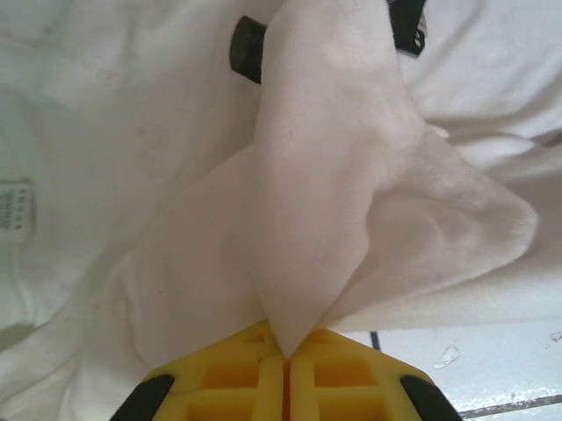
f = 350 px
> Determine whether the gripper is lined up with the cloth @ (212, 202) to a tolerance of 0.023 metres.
no
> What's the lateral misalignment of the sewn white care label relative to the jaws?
left: 0.147 metres
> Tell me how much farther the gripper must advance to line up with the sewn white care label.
0.104 metres
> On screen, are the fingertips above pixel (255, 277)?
no
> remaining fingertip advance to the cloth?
0.080 metres
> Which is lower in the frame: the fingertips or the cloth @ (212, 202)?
the fingertips
